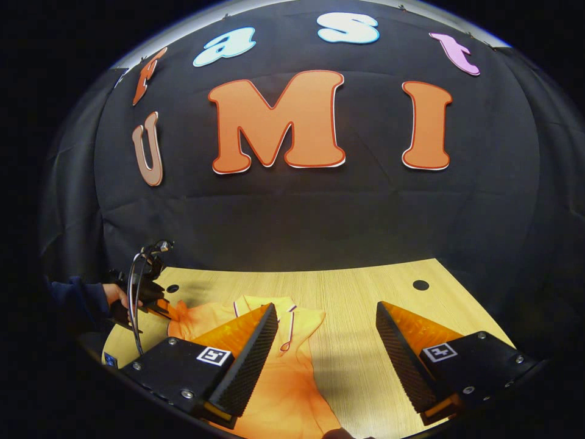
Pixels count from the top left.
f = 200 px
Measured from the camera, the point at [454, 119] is 34.4 centimetres away.
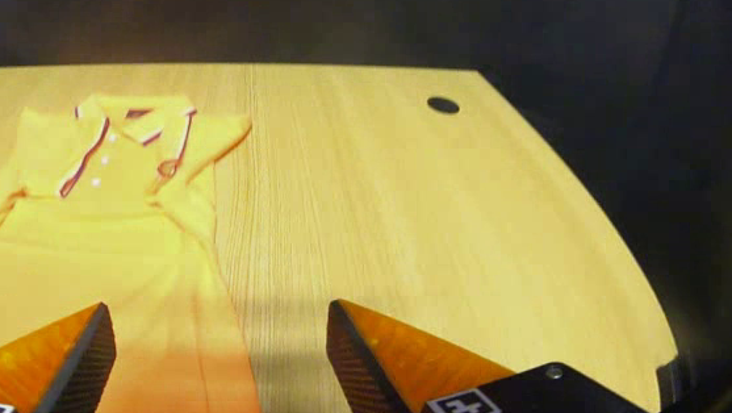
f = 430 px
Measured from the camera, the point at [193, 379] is 24.9 centimetres away.
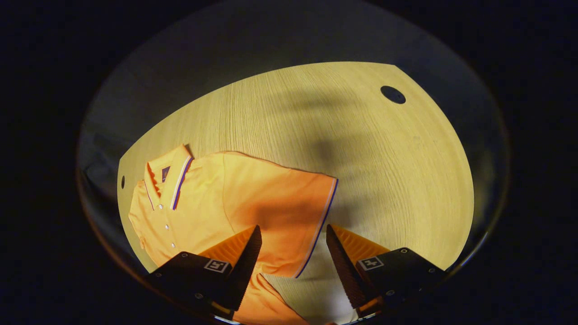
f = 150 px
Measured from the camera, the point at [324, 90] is 20.4 centimetres away.
